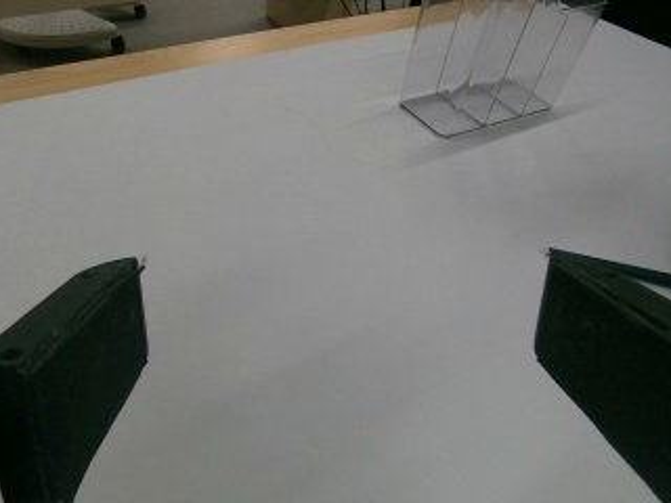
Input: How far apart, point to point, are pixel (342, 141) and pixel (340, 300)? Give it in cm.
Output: Approximately 14.7 centimeters
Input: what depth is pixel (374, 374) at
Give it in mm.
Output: Approximately 209 millimeters
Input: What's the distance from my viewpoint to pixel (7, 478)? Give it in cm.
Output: Approximately 5.9 centimeters
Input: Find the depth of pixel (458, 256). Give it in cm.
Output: Approximately 26.7 centimeters
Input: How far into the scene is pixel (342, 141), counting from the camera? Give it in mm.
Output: Approximately 337 millimeters
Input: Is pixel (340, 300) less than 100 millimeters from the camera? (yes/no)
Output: No
